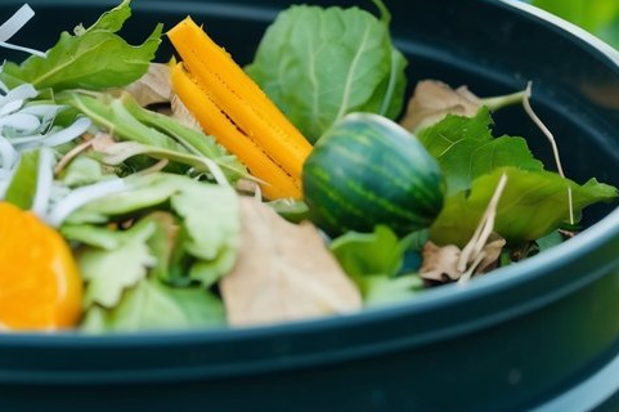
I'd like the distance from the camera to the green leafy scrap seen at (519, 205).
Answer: 40.9 inches
